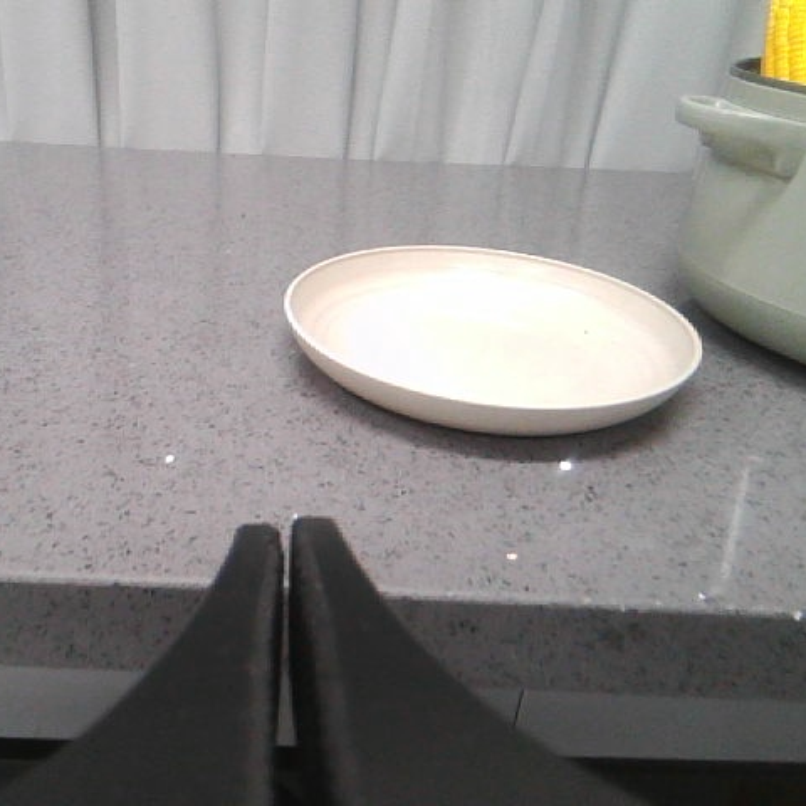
To be level with the shallow pale round plate, the gripper must still advance 31.1 centimeters.
For the fingers to line up with the shallow pale round plate, the hand should shift 9.9 centimeters right.
The side-to-side move that centers the gripper on the pale green round cooking pot is 23.5 centimeters right.
Projected onto the approach axis, the distance from the fingertips to the pale green round cooking pot comes to 29.5 centimeters.
